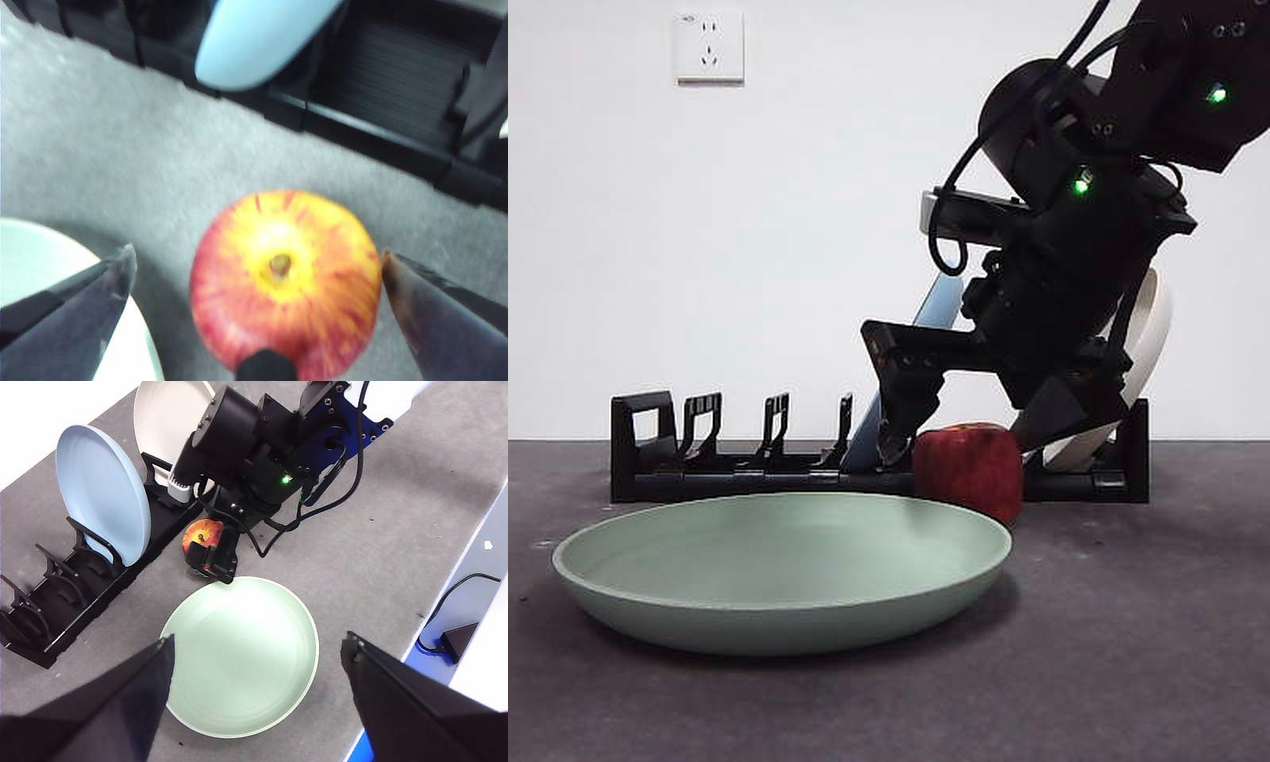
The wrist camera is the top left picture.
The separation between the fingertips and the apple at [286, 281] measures 23 mm.
